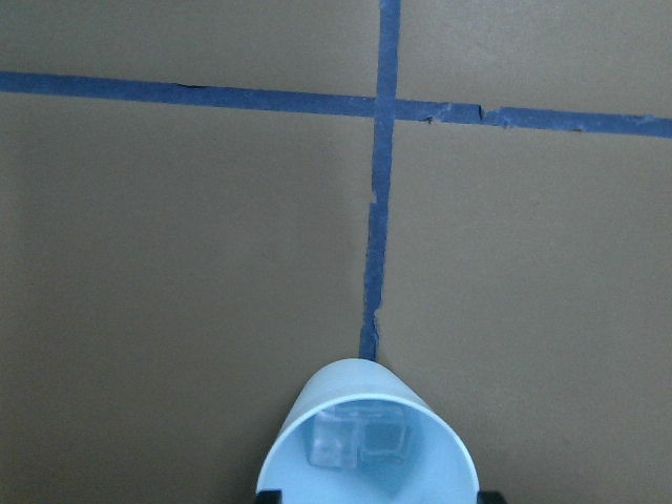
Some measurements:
<question>Checking: how far is the spot at pixel 5,244 from the spot at pixel 253,410? In cm, please. Number only.</question>
<answer>14.7</answer>
<question>Estimate depth: the spot at pixel 291,422. In cm, please. Number only.</question>
<answer>17.4</answer>
<question>Estimate how far from the lens the spot at pixel 548,437 is. In cm, please. Number only.</question>
<answer>25.2</answer>
<question>how far the spot at pixel 265,177 from the spot at pixel 503,306
In cm, please. Number only.</question>
<answer>13.7</answer>
